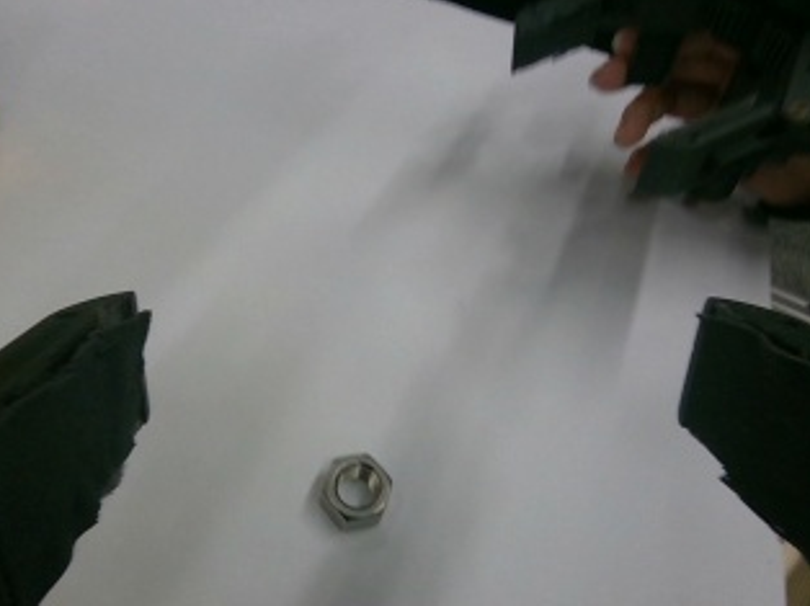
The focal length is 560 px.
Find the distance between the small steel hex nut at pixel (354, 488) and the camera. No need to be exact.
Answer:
about 7 in
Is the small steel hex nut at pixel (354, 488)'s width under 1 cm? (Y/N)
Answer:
N
